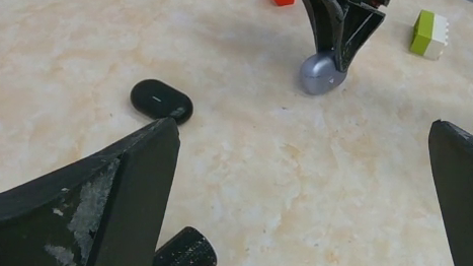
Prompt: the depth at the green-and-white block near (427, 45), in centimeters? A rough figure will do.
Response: 59 centimeters

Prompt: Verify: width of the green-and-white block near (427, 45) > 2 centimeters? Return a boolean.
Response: true

